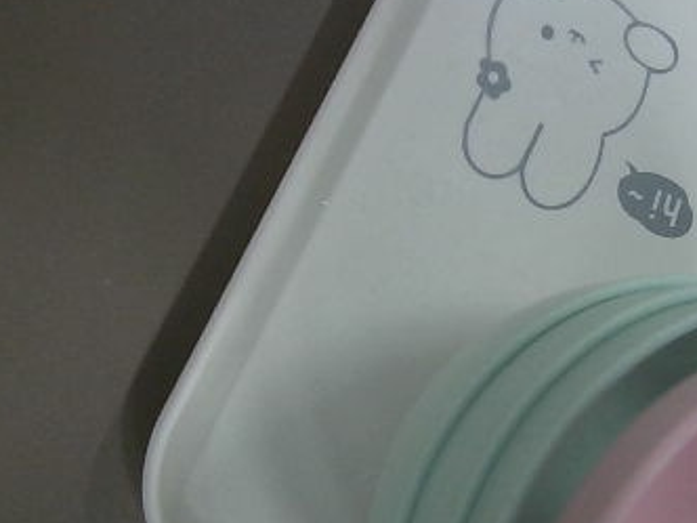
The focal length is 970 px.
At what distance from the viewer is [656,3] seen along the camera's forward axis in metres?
0.265

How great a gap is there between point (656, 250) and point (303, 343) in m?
0.107

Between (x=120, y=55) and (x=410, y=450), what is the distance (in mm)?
117

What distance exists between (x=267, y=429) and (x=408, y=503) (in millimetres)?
38

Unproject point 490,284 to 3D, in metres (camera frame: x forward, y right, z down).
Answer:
(0.258, 0.038, 0.006)

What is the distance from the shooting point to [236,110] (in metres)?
0.234

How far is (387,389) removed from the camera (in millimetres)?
252

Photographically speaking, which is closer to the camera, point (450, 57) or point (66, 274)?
point (66, 274)

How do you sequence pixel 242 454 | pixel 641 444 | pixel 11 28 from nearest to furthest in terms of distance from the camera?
pixel 641 444, pixel 11 28, pixel 242 454

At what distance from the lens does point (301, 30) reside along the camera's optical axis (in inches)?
9.31

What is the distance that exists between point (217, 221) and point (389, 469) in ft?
0.252

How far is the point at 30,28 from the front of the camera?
0.217 meters

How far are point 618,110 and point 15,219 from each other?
0.516 ft

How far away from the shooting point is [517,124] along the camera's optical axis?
256mm

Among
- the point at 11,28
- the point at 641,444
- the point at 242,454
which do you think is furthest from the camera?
the point at 242,454

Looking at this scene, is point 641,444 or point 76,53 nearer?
point 641,444

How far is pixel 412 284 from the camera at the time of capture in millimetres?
251

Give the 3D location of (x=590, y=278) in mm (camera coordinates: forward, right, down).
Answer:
(268, 68, 5)

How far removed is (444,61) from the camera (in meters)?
0.247

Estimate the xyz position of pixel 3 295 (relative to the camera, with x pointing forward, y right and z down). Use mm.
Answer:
(222, -75, 7)

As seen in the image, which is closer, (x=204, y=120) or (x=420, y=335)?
(x=204, y=120)

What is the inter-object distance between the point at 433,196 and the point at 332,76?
40 mm

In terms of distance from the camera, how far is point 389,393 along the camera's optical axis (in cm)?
25.2
